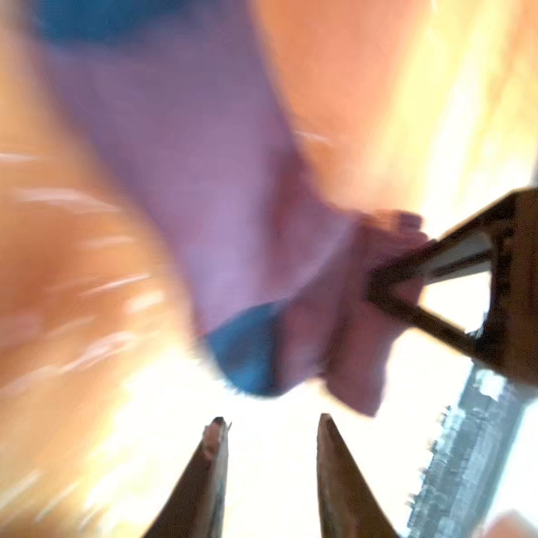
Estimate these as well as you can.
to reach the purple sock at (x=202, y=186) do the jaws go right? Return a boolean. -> false
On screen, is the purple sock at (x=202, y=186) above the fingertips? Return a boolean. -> true
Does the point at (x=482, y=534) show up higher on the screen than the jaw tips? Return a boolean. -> false
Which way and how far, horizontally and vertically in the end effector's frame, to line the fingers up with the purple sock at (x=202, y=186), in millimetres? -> left by 28 millimetres and up by 53 millimetres
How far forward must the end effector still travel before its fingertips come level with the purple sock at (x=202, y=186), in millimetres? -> approx. 79 millimetres
